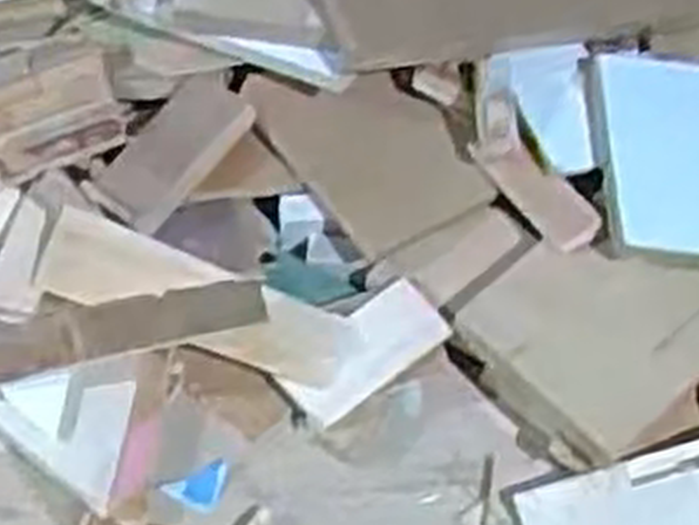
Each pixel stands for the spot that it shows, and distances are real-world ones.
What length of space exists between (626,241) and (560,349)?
0.236ft

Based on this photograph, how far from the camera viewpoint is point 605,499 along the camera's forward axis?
687 millimetres

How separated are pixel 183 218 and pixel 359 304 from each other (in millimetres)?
113

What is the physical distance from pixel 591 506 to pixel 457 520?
0.228 feet

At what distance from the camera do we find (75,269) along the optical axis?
69.8 centimetres

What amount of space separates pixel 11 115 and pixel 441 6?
0.834 ft

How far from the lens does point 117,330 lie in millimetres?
671

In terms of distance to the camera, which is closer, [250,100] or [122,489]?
[122,489]

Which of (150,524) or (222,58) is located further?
(222,58)

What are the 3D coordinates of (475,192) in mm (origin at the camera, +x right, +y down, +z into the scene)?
(70, -39, 751)

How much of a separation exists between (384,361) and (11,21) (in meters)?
0.322

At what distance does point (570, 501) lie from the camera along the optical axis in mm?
683

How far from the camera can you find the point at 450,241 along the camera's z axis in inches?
29.15

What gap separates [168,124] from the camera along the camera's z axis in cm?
74.5

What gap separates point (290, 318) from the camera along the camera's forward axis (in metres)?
0.699

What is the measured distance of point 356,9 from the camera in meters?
0.735

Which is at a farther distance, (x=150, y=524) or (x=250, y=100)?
(x=250, y=100)

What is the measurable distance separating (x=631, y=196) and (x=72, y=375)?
31.6cm

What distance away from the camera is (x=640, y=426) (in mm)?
696

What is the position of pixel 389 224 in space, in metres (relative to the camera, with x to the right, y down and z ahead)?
(0.023, -0.022, 0.750)

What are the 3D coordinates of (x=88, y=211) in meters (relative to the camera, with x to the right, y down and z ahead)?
(-0.140, -0.027, 0.702)
